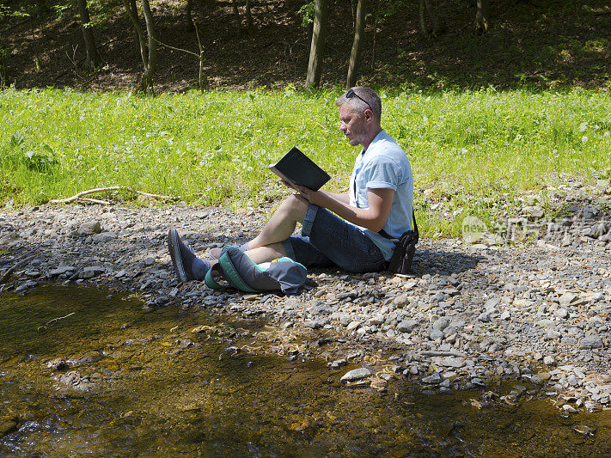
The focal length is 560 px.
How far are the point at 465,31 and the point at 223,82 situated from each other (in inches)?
427

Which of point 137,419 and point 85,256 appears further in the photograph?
point 85,256

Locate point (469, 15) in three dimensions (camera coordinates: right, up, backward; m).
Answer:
(7.62, 9.90, -25.82)

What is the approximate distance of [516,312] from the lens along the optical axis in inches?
155

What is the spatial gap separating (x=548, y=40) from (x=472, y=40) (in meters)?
3.00

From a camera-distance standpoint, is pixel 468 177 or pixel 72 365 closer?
pixel 72 365

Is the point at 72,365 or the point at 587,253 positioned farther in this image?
the point at 587,253

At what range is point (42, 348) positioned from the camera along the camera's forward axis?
12.0 feet

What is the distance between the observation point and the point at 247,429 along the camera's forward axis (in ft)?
8.89

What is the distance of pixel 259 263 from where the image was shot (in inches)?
179

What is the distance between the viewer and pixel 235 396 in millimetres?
3029

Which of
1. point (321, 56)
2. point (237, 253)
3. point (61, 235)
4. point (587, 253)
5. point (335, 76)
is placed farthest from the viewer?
point (335, 76)

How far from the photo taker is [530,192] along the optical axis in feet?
21.3

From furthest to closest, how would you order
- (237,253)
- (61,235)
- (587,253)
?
(61,235), (587,253), (237,253)

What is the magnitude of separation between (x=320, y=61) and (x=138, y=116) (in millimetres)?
6566

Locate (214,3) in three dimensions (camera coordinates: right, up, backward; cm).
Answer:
(-513, 1268, -3140)

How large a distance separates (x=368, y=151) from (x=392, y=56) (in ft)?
68.6

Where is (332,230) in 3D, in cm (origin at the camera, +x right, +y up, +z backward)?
(22, -1, -451)

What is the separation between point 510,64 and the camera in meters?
21.0

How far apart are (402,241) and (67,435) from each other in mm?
2845

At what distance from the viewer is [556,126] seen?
8.92 m

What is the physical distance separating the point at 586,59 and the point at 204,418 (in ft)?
71.4

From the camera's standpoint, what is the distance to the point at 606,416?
2.74 m
